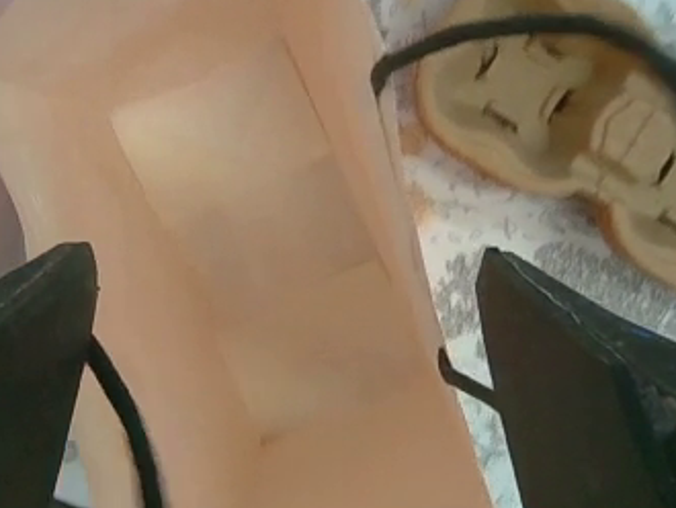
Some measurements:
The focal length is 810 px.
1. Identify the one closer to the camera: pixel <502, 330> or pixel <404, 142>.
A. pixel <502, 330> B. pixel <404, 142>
A
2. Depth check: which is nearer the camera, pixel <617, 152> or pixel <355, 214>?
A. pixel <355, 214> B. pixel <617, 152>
B
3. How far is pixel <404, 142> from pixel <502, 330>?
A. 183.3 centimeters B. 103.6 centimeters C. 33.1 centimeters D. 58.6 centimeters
C
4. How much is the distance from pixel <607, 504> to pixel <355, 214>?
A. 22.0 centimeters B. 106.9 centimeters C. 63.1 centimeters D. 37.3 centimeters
D
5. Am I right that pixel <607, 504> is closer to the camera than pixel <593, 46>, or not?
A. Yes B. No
A
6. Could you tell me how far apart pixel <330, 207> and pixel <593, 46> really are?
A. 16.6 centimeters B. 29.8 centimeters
A
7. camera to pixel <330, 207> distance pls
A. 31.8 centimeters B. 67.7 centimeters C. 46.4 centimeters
C
